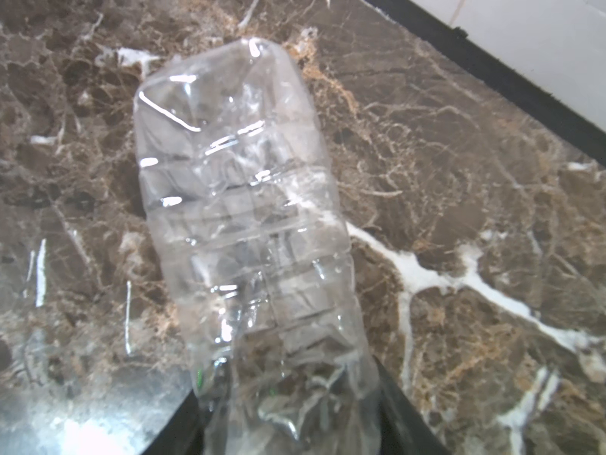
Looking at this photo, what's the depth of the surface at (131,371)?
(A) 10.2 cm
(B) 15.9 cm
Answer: A
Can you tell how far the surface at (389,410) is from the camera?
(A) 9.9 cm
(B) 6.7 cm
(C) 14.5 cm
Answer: B
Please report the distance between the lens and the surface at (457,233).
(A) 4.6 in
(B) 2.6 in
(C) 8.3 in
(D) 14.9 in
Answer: A
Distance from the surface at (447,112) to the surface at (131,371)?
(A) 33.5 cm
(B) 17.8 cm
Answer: B
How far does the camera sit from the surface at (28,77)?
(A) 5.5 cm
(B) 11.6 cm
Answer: B
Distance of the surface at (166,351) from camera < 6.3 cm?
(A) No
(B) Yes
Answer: A
